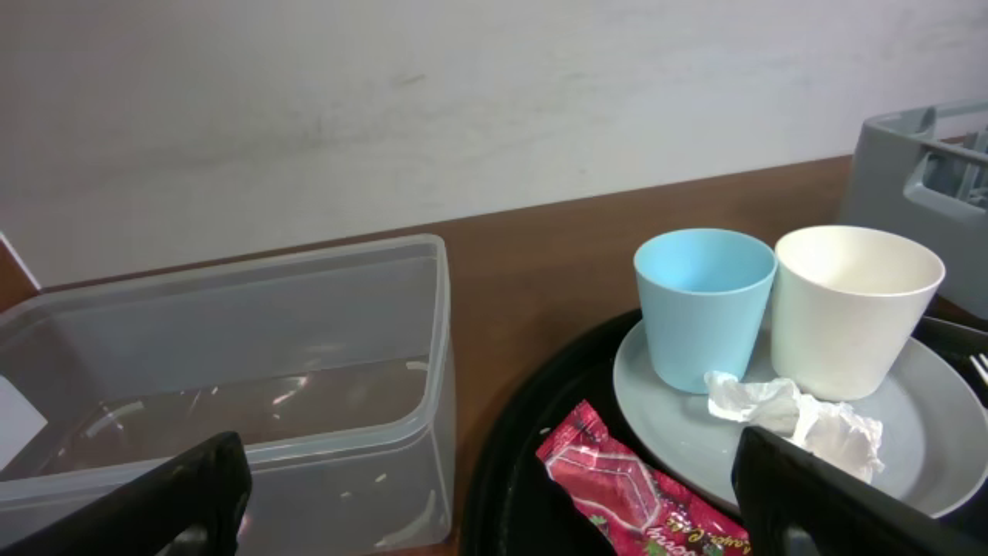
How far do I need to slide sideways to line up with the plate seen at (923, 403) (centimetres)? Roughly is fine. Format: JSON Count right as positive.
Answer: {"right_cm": 24}
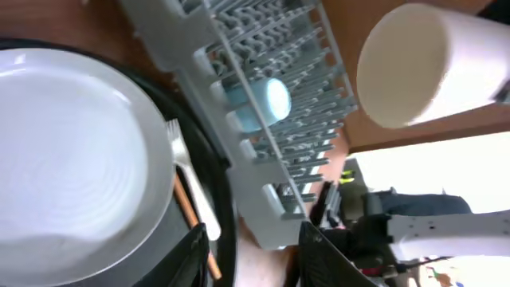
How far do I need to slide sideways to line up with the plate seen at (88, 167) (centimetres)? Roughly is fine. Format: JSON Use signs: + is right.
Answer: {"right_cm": -15}
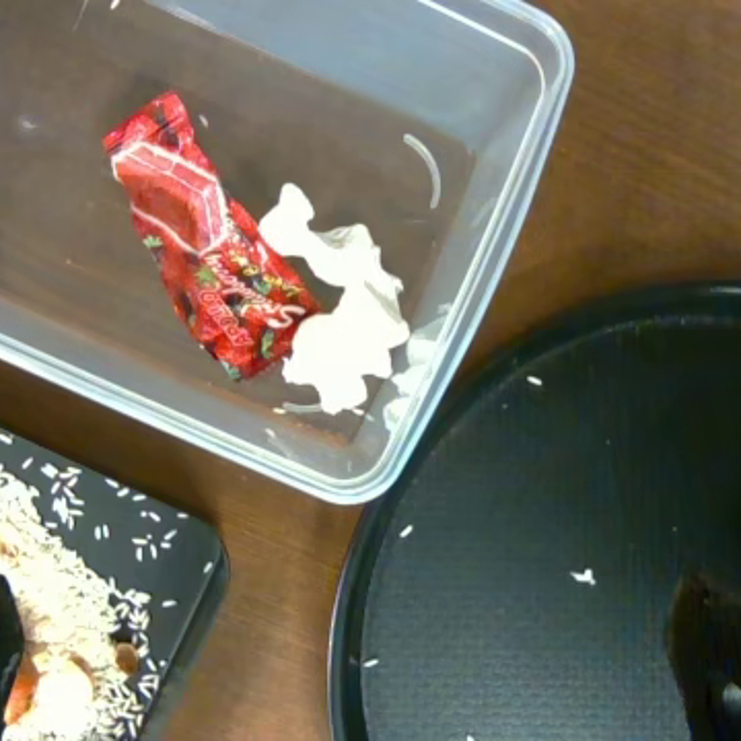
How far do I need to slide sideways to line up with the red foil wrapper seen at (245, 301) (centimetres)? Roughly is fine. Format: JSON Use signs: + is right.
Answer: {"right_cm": -5}
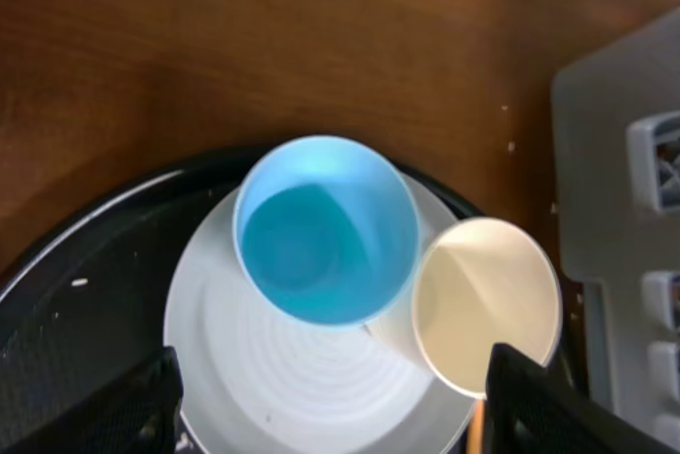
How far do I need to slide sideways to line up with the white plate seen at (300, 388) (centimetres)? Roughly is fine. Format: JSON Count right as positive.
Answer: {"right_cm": -2}
